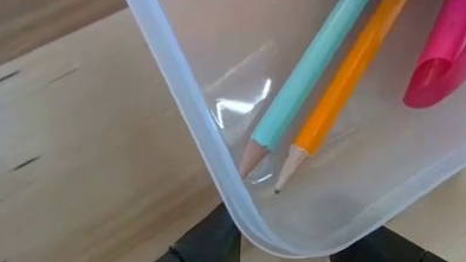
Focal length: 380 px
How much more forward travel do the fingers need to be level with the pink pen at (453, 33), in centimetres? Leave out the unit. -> 1.9
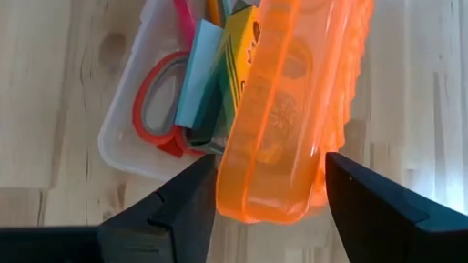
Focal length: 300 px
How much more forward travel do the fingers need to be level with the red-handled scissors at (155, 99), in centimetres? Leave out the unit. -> 12.0
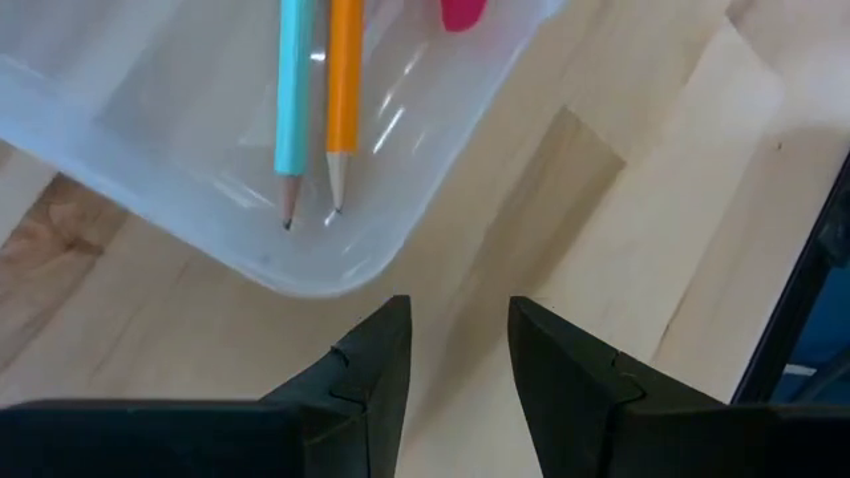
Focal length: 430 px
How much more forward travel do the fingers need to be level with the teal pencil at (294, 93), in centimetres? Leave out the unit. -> 0.8
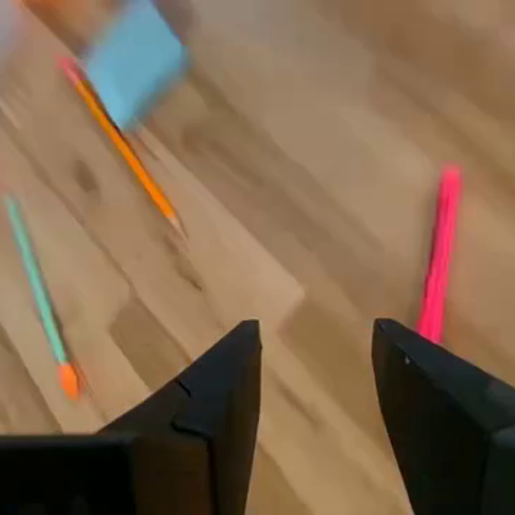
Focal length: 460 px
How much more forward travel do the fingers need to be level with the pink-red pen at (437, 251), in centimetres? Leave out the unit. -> 13.3
